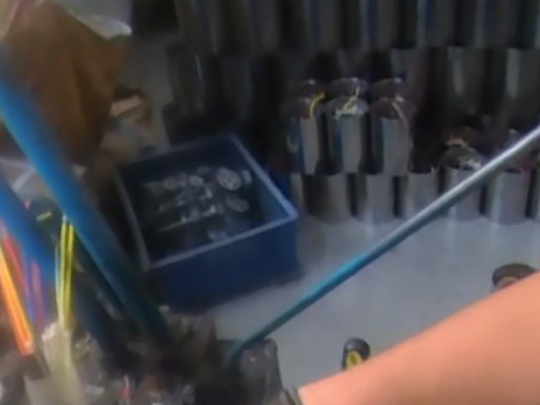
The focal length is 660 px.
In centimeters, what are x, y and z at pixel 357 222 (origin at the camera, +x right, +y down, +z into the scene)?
(18.7, 4.3, 139.2)

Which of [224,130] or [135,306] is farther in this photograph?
[224,130]

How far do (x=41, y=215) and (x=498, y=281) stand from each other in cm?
74.0

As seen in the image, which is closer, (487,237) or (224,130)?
(487,237)

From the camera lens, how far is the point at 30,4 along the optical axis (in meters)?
0.936

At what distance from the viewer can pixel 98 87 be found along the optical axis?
1198 millimetres

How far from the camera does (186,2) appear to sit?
1327 millimetres

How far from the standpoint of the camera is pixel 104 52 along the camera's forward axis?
1148mm

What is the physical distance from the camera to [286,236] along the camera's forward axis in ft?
3.972

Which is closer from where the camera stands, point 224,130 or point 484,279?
point 484,279

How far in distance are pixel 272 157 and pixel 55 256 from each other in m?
0.933

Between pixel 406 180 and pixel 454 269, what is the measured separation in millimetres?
206

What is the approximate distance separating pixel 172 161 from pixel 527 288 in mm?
1066

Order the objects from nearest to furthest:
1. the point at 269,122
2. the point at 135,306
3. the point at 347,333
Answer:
the point at 135,306 < the point at 347,333 < the point at 269,122

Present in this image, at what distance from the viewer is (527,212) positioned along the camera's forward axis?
4.335 feet

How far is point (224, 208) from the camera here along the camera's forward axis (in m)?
1.349

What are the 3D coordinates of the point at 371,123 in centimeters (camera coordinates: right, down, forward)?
(19.1, -14.7, 122.6)

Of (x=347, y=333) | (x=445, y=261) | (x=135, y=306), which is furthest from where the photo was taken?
(x=445, y=261)

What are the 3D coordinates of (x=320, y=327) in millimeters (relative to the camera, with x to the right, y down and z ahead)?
(85, 209, 1096)

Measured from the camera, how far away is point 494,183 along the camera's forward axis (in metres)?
1.296

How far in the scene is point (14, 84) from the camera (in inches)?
18.90

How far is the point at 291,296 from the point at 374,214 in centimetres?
26.6

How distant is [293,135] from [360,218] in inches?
9.10
